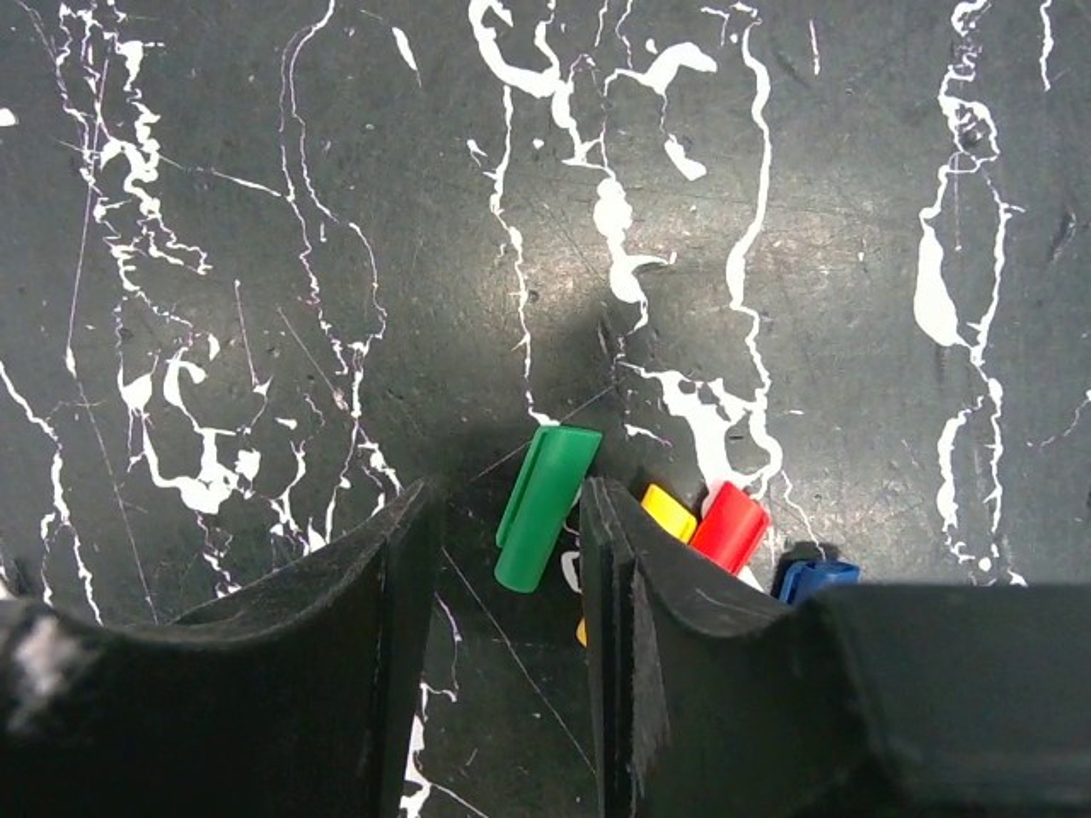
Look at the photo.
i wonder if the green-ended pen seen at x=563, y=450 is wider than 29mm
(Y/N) N
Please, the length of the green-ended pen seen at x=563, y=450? That's around 41mm.
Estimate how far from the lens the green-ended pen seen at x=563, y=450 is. 153mm.
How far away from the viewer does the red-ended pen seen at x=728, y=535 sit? The red-ended pen seen at x=728, y=535 sits about 151mm away.
